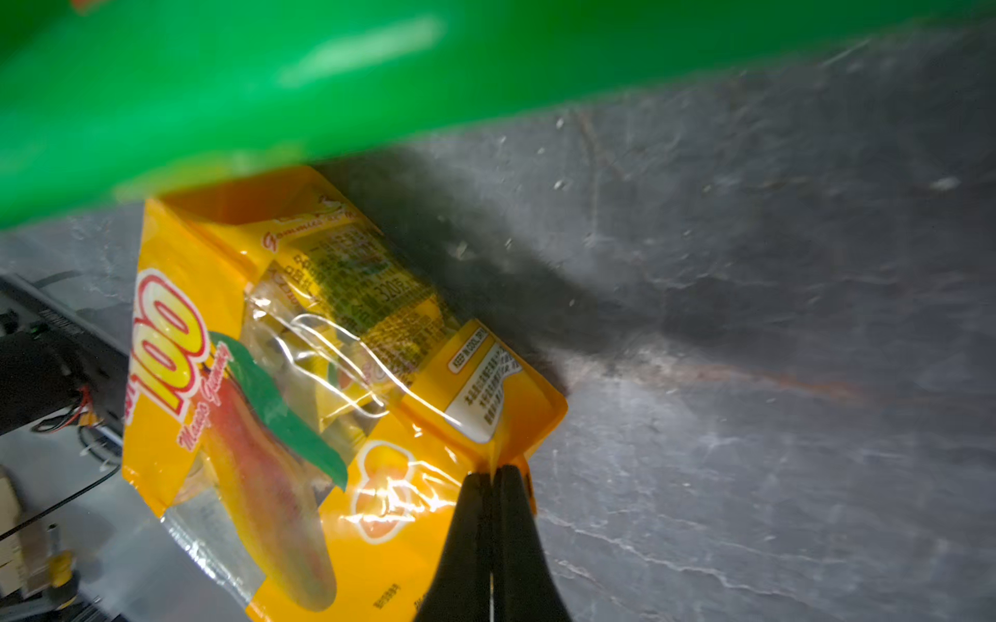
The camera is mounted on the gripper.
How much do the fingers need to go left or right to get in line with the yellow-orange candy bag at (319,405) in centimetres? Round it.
left 6 centimeters
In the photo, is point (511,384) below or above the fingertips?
above
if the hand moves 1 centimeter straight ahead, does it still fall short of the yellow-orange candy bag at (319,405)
yes
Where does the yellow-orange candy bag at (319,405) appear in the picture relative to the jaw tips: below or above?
above
